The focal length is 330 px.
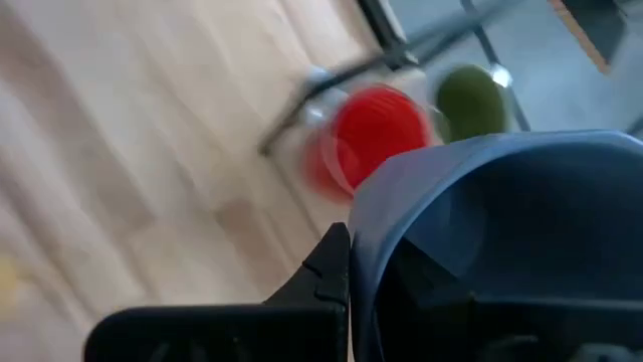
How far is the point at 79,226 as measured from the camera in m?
0.28

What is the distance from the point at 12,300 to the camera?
26.1 cm

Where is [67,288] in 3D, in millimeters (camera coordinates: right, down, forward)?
(-222, 91, 275)

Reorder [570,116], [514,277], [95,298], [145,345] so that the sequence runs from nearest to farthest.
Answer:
[145,345] → [514,277] → [95,298] → [570,116]

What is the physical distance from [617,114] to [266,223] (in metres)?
2.62

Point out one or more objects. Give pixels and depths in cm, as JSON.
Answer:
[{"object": "red mug", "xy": [370, 136], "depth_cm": 24.2}, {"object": "blue-grey mug", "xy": [482, 221], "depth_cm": 14.3}]

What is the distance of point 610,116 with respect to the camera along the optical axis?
203.6cm

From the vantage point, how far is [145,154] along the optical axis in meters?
0.31

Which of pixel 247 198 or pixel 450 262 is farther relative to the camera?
pixel 247 198

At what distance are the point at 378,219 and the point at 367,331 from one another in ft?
0.09

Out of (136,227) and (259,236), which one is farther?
(259,236)

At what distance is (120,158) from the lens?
298mm

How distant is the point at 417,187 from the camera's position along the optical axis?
0.08 m

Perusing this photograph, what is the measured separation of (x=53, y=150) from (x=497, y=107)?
0.40 m

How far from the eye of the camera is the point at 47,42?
28.5 centimetres

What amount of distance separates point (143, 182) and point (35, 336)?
0.484ft

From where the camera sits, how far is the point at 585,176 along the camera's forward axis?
4.11 inches

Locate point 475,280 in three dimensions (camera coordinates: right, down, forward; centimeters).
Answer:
(6.3, 4.2, 13.9)
